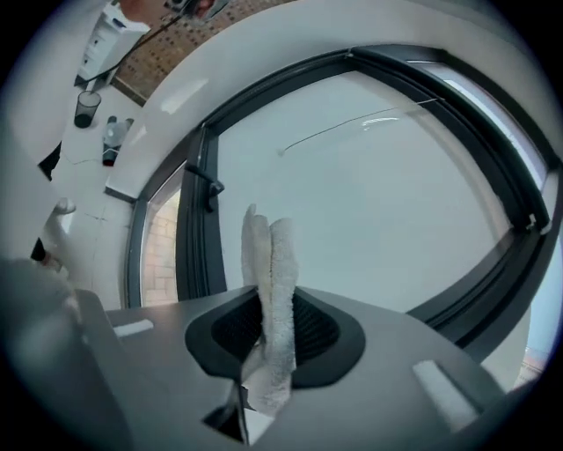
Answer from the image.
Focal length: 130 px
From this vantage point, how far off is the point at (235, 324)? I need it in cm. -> I'd estimate 6.8cm.
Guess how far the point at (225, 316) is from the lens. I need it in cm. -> Its depth is about 6.1cm.
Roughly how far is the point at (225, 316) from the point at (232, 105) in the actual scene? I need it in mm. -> roughly 678mm
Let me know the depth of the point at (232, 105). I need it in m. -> Depth: 0.429m.
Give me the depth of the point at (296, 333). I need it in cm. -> It's about 8.6cm away.
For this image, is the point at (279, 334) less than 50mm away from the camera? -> nope
